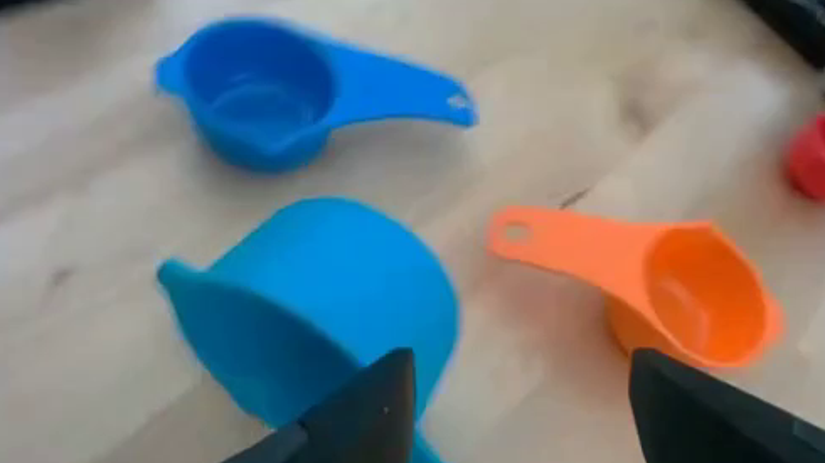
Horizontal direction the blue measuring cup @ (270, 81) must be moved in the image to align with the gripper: right.
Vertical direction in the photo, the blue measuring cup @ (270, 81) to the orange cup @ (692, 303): down.
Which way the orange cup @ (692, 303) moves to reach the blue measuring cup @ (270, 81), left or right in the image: left.
